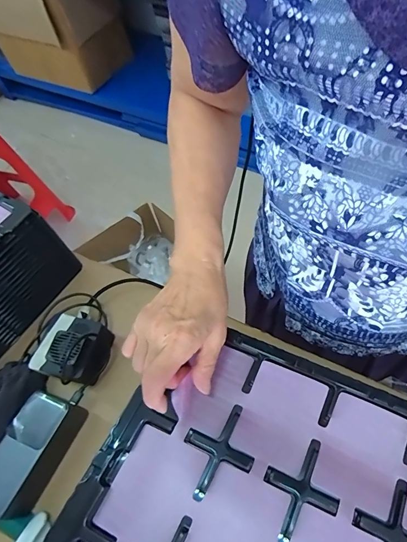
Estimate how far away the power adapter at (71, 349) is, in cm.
45.1
